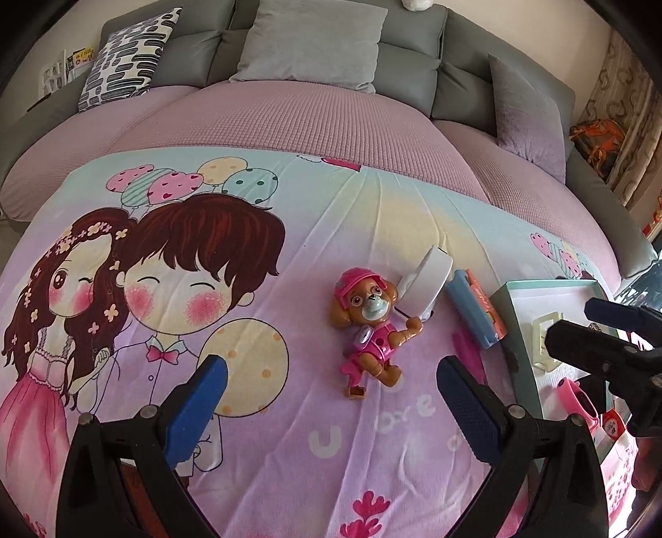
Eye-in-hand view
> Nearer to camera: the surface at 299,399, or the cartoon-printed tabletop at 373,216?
The nearer one is the surface at 299,399.
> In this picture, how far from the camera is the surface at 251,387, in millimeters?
About 138 mm.
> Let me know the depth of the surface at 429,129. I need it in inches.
About 20.7 in.
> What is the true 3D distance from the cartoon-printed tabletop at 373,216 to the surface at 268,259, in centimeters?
Around 11.5 cm, point to point.
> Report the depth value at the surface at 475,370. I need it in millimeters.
Roughly 166 mm from the viewpoint.
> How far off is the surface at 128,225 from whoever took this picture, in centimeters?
That's 18.1 cm.
